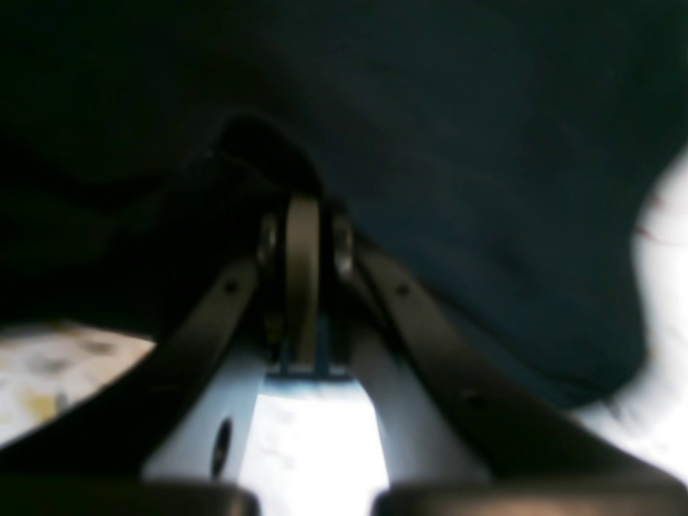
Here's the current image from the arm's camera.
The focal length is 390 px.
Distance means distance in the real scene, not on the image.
Between the spot at pixel <172, 104> and the spot at pixel <568, 273>, how far is it? Round it. Use a full sentence.
Taking depth into account, the spot at pixel <568, 273> and the spot at pixel <172, 104> are 19 cm apart.
For the spot at pixel <479, 258> and the spot at pixel <172, 104>, how much farther from the camera is the first? Round it. Use a full sentence.
The depth of the spot at pixel <479, 258> exceeds that of the spot at pixel <172, 104> by 3 cm.
Is the spot at pixel <570, 317> at less than 30 cm from the camera? Write 1 for yes and 0 for no.
1
Distance from camera to the spot at pixel <495, 249>: does it exceed 10 cm? Write 1 for yes and 0 for no.
1
What's the camera's distance to the spot at pixel <568, 273>? Round it. Use a full sentence.
The z-distance from the camera to the spot at pixel <568, 273> is 19 cm.
distance from the spot at pixel <495, 249> to the spot at pixel <567, 54>? Round it. Use a full sentence.
From the spot at pixel <495, 249> to the spot at pixel <567, 54> it is 9 cm.
